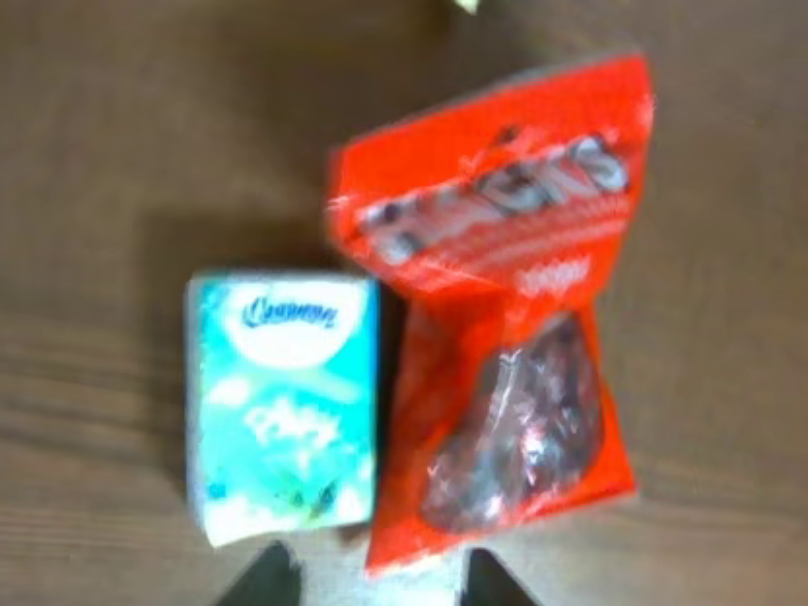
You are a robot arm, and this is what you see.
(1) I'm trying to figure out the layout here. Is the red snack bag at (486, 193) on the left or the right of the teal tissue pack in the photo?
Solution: Right
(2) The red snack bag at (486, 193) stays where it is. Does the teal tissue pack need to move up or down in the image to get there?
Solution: Up
